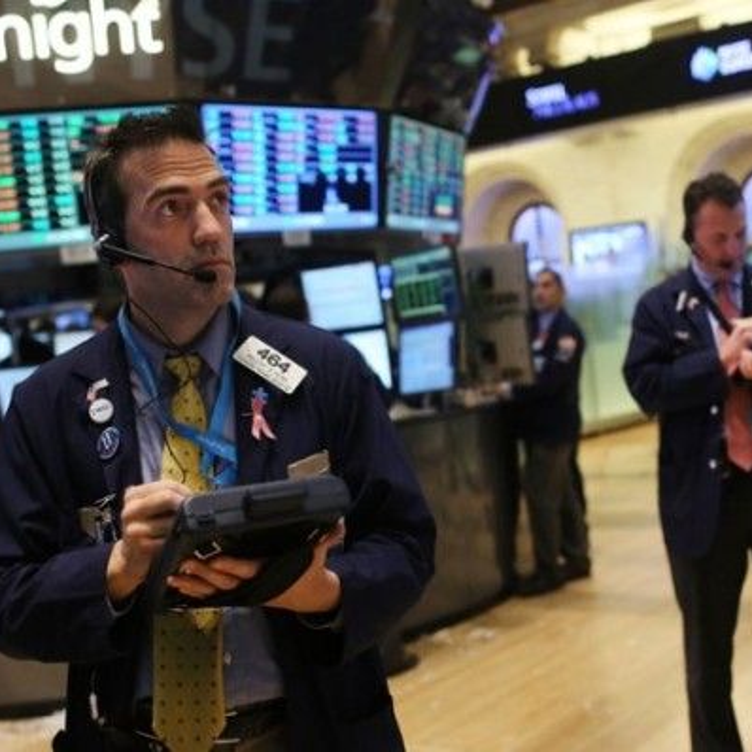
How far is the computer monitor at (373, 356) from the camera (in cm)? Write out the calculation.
Endpoints: (346, 332), (392, 387)
Actual size: about 38.7 cm
Apparent size = sqrt((392 - 346)^2 + (387 - 332)^2) = 72 px
Focal length: about 1190 px
Distance from the camera = focal length * actual size / apparent size = 1190 * 38.7 / 72 = 639.6 cm
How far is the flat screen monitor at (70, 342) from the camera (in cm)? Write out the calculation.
Endpoints: (53, 351), (92, 331)
Actual size: about 26.2 cm
Apparent size = sqrt((92 - 53)^2 + (351 - 331)^2) = 44 px
Distance from the camera = focal length * actual size / apparent size = 1190 * 26.2 / 44 = 708.6 cm
